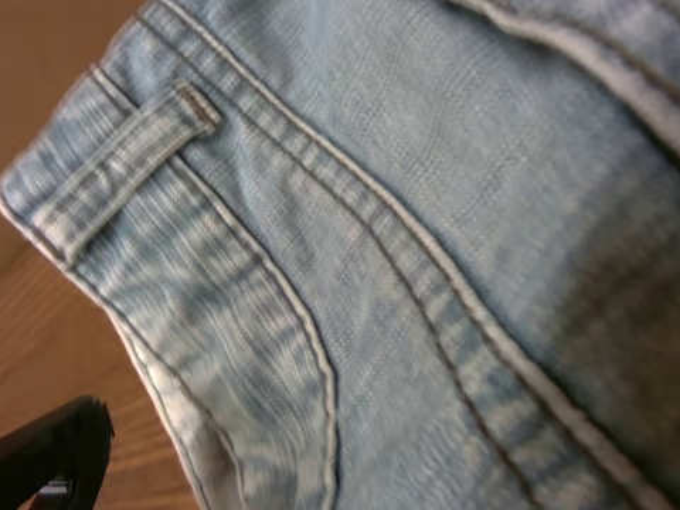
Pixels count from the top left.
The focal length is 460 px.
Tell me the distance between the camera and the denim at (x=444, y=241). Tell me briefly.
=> Estimated at 8.7 centimeters.
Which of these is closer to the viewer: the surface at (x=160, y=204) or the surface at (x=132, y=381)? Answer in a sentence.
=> It's the surface at (x=160, y=204).
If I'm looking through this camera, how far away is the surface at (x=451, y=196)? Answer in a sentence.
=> I'd estimate 8.9 centimeters.
